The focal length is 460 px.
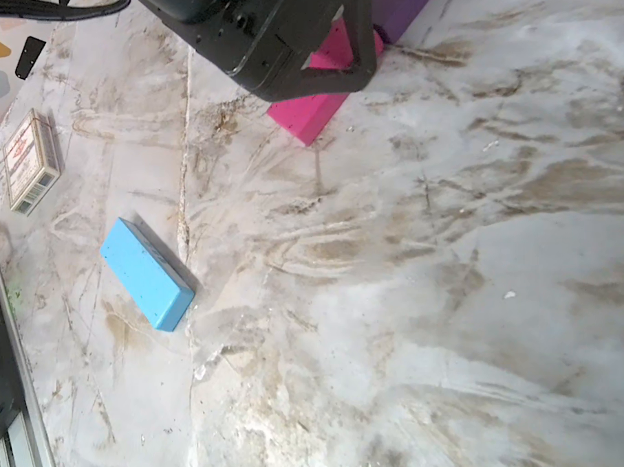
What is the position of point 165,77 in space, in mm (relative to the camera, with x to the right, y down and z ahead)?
(-113, -113, 343)

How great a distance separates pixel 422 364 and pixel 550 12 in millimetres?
146

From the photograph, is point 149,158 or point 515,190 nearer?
point 515,190

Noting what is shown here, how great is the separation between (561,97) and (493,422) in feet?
0.392

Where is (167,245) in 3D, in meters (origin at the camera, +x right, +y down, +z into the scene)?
(-0.095, 0.007, 0.292)

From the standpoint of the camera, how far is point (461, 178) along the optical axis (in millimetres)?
224

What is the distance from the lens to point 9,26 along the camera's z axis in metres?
0.510

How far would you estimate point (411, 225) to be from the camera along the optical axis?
227 mm

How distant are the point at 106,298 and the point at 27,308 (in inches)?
4.28

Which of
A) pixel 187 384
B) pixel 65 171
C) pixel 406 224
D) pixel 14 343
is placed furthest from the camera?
pixel 65 171

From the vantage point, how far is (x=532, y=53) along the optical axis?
0.742 ft

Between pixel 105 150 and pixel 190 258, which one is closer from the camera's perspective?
pixel 190 258

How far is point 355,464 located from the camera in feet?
0.682

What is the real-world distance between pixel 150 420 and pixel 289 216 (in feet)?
0.456

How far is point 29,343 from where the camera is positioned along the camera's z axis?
33.7 centimetres

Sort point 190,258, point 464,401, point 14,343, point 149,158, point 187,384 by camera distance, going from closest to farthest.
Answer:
point 464,401, point 187,384, point 190,258, point 149,158, point 14,343

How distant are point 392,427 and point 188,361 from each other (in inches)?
4.47

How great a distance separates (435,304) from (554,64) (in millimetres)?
101

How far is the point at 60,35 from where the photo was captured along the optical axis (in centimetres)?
45.9

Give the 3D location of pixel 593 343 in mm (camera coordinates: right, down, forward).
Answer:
(89, 34, 189)

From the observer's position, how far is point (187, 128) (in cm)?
31.5

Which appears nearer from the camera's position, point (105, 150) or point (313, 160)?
point (313, 160)

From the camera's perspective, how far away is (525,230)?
20.7 cm
